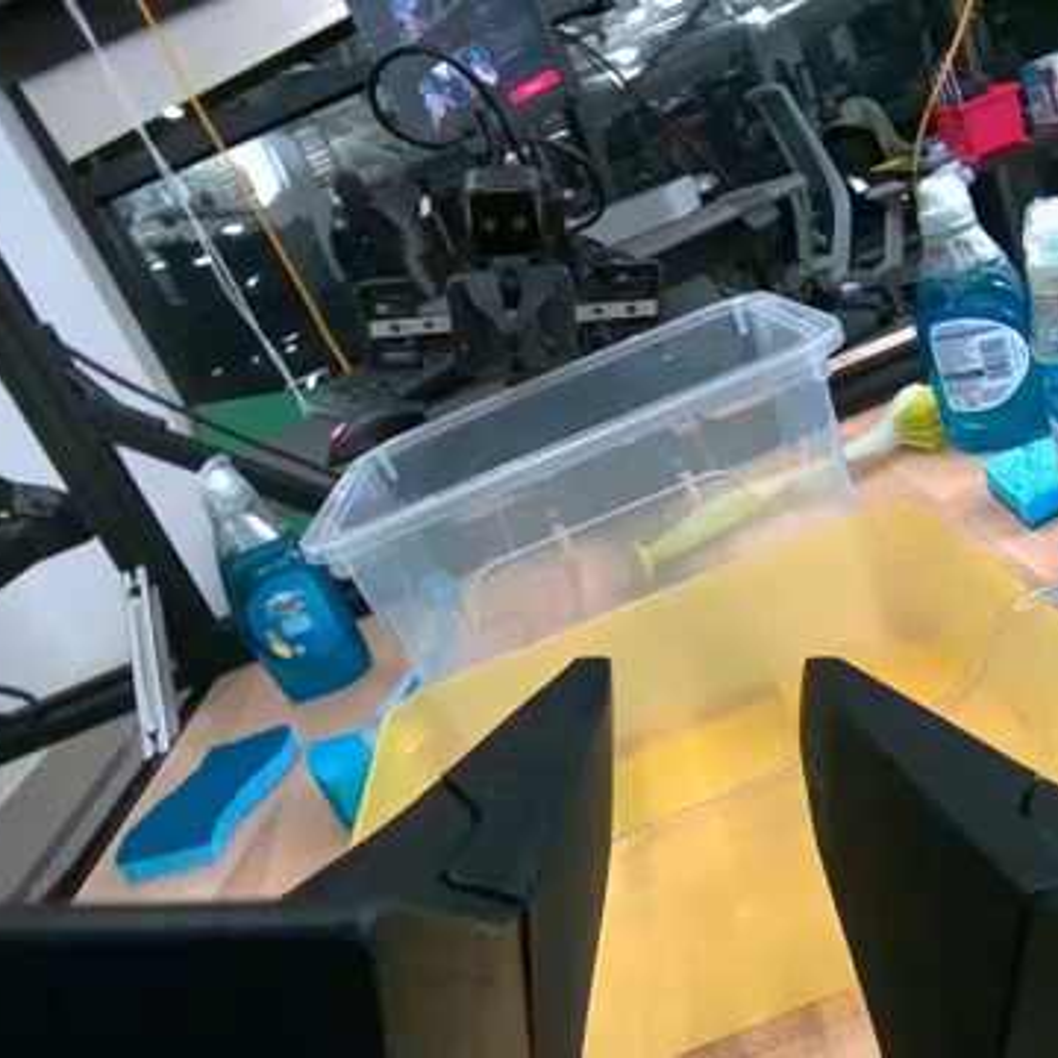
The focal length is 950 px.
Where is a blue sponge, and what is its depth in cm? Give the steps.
Pixel: (177, 839)
Edge pixels: (139, 879), (289, 730)
Size in pixels = √((289 - 139)² + (879 - 730)²) = 211 px
Physical size ≈ 11.3 cm
Depth = focal length × physical size / size in pixels = 950 × 11.3 / 211 = 50.9 cm
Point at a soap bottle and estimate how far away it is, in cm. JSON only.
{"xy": [295, 621], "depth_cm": 63.2}
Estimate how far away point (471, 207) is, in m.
0.560
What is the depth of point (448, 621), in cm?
43.3
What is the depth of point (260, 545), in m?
0.634
